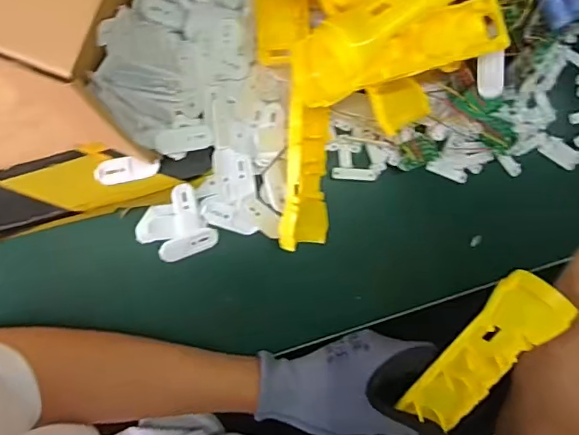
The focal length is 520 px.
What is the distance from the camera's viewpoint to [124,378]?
40.0 cm

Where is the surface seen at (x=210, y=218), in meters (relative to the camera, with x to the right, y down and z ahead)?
(-0.068, 0.001, 0.439)

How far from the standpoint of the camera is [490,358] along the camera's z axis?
0.379 metres

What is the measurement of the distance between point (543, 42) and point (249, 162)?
0.283 metres

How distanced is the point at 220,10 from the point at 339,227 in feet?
1.076

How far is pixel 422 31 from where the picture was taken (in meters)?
0.388

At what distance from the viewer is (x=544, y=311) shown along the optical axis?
36.2 centimetres

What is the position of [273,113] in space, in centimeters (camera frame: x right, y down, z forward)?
(-1.4, -8.9, 43.9)

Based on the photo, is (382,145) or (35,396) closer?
(35,396)

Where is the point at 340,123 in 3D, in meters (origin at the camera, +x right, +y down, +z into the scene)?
(0.046, -0.084, 0.465)

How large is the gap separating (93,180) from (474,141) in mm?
336

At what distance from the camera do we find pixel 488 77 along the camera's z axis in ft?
1.454

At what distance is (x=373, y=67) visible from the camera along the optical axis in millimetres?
381

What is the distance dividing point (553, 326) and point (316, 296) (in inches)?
13.55

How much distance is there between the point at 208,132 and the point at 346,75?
12.4 centimetres

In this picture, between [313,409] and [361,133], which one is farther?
[361,133]

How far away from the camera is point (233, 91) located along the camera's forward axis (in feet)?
1.405

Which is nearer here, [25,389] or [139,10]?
[25,389]

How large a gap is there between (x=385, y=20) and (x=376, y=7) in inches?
0.55

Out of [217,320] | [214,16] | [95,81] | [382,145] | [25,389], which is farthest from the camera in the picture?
[217,320]

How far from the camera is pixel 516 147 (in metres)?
0.482

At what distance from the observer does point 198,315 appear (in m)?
0.643

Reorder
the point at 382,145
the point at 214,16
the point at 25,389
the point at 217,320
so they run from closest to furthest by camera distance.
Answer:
the point at 25,389
the point at 214,16
the point at 382,145
the point at 217,320
